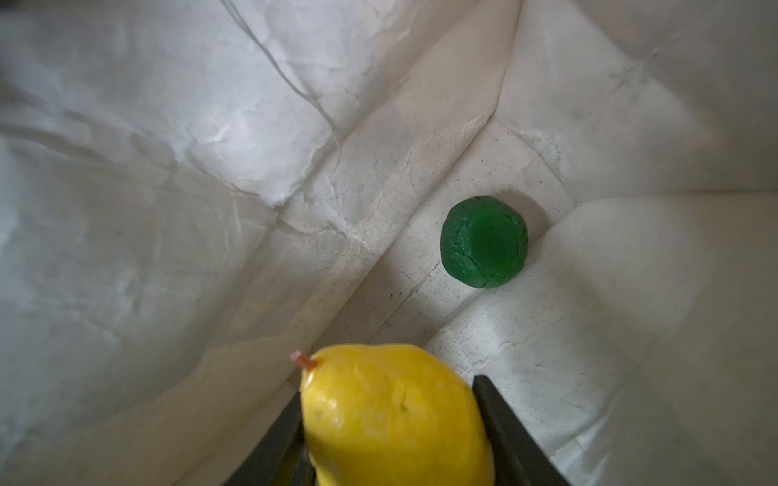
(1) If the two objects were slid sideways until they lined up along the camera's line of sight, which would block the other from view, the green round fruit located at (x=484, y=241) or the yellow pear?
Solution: the yellow pear
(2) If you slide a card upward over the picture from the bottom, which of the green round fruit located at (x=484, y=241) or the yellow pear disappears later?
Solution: the green round fruit
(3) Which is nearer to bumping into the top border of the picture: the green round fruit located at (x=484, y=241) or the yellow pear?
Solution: the green round fruit
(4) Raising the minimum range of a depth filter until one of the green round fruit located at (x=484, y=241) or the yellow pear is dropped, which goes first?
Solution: the yellow pear
